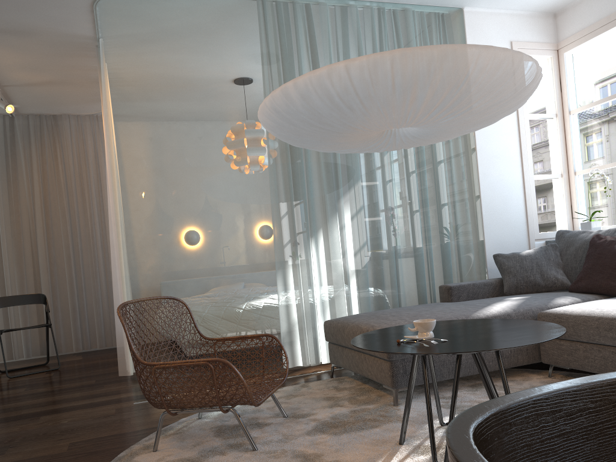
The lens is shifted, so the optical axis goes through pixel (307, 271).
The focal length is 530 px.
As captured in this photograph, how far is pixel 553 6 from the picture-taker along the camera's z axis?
452 cm

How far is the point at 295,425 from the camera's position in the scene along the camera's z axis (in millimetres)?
2686

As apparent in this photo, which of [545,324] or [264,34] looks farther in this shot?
[264,34]

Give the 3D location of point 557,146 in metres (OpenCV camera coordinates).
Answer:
(10.19, -5.07, 21.68)

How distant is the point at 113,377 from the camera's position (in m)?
4.56

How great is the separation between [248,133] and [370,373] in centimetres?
190

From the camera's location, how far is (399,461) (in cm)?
207

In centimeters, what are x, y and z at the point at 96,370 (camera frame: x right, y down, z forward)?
(-198, 93, 498)

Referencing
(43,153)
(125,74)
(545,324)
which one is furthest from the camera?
(43,153)

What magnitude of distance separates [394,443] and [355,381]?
1233 mm

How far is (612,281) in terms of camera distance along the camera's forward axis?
10.9 feet

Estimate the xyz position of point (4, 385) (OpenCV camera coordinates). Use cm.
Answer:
(-266, 101, 466)

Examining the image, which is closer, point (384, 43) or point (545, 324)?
point (545, 324)

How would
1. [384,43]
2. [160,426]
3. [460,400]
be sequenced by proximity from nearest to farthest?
[160,426] < [460,400] < [384,43]

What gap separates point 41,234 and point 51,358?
143 cm

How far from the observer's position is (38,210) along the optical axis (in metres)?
5.99

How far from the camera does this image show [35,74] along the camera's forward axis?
16.1 ft

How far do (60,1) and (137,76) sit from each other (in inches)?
32.5

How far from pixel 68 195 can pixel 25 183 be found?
0.46 m

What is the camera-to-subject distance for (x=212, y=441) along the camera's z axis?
255cm

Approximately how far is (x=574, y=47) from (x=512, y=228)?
1625 millimetres

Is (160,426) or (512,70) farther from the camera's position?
(160,426)

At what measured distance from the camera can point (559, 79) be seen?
4.71 metres
